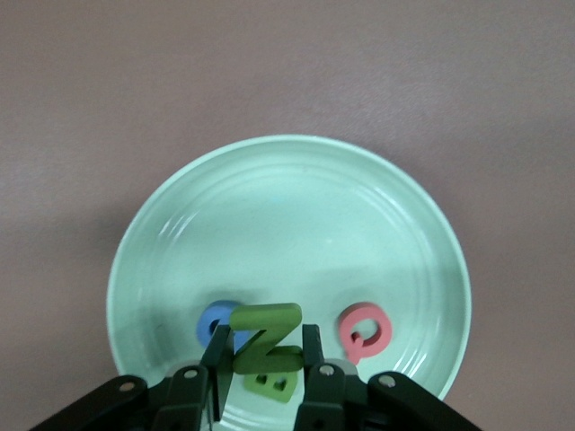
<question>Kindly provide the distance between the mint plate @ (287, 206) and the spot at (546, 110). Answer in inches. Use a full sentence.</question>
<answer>distance from the mint plate @ (287, 206) to the spot at (546, 110) is roughly 6.3 inches</answer>
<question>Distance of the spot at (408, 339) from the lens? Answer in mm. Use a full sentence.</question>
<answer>From where the picture was taken, the spot at (408, 339) is about 212 millimeters away.</answer>
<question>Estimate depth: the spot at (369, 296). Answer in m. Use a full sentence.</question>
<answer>Along the camera's viewing axis, the spot at (369, 296) is 0.211 meters out.</answer>
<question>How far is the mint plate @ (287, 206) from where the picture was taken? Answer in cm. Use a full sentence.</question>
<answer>The distance from the camera to the mint plate @ (287, 206) is 20.3 centimeters.</answer>
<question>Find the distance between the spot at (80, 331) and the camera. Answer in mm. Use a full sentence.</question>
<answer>The spot at (80, 331) has a depth from the camera of 214 millimeters.</answer>
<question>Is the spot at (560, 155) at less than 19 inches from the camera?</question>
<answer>yes</answer>
